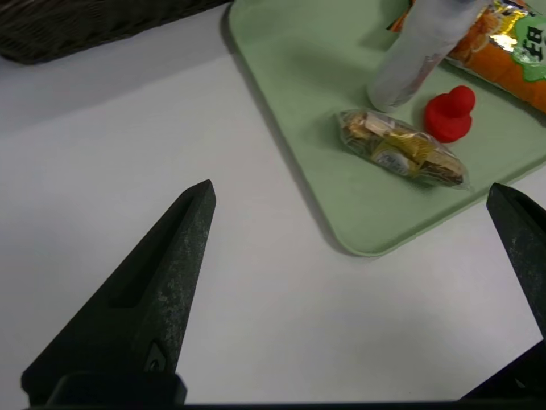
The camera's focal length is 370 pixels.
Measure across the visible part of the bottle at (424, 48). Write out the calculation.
Physical size ≈ 3.6 cm
Endpoints: (401, 31), (441, 61)
Size in pixels = sqrt((441 - 401)^2 + (61 - 31)^2) = 50 px
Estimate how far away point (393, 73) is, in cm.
29.0
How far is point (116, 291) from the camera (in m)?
0.077
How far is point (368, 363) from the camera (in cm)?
30.5
